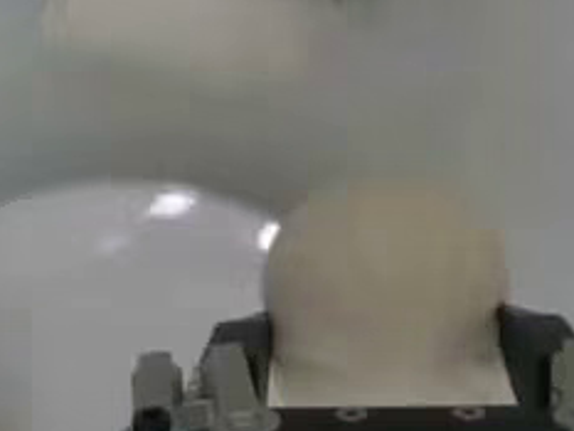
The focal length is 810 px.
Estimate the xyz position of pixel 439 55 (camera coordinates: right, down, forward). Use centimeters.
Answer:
(9.5, -9.9, 49.2)

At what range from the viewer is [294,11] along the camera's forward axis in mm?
260

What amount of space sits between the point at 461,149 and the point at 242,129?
138 mm

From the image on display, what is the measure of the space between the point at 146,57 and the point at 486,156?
0.294 meters

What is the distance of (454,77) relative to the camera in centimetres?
49.5

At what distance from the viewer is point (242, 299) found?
441 millimetres

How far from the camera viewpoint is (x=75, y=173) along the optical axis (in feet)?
1.408

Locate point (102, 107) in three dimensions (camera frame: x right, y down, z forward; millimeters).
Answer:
(-97, -58, 434)

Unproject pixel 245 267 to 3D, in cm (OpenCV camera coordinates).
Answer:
(-2.1, 2.6, 43.4)

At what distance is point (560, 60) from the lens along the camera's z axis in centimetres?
51.7

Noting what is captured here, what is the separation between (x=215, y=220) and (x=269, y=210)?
0.043 meters

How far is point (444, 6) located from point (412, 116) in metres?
0.075

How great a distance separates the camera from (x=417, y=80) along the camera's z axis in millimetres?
487

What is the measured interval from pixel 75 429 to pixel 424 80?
275mm

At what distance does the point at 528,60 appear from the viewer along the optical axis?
1.675 ft

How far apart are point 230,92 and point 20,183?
11.9 centimetres

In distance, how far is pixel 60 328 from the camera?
1.378ft

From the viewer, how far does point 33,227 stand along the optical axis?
399 mm
